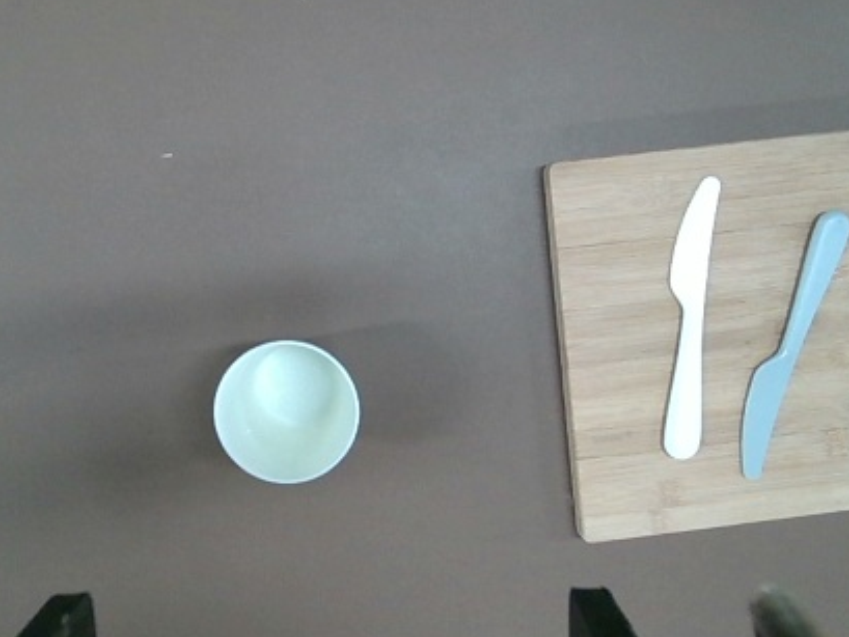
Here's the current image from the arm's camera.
**Relative to my gripper, is the wooden cutting board @ column 796, row 430 on the left or the right?
a) right
b) left**
a)

**Suppose you drive the end effector forward by 20 cm. Would you still come up short of the wooden cutting board @ column 796, row 430?
a) Yes
b) No**
a)

